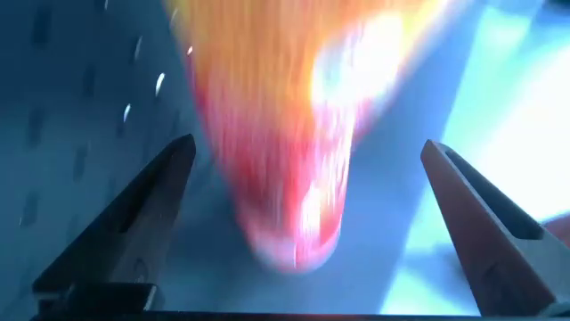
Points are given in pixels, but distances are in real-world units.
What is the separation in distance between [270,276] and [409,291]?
0.291ft

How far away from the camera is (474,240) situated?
8.9 cm

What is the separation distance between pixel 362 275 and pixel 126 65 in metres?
0.179

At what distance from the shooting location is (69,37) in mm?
108

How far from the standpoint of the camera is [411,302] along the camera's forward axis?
0.601 ft

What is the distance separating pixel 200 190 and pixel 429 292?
0.168m

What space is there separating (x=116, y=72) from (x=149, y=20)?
28mm

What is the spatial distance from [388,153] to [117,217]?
0.204 meters

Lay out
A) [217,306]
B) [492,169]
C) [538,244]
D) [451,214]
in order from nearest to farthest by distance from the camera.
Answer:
[538,244]
[451,214]
[217,306]
[492,169]

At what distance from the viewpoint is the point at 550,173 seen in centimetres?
23.2

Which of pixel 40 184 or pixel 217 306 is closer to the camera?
pixel 40 184

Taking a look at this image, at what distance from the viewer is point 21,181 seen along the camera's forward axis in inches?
4.60

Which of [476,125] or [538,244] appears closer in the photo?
[538,244]

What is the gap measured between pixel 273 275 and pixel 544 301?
0.481 feet

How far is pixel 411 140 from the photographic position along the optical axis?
24.4cm

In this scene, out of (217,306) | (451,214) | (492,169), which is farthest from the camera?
(492,169)

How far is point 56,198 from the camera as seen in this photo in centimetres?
13.3

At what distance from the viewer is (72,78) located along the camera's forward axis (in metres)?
0.116

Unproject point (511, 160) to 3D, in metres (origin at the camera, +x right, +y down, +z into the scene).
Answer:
(0.184, -0.003, 0.238)

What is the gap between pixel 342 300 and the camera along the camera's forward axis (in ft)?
0.602

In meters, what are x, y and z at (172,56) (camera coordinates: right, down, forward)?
(-0.059, -0.056, 0.155)

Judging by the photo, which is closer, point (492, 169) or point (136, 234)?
point (136, 234)

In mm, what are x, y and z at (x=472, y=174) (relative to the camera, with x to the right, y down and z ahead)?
(62, 4, 97)
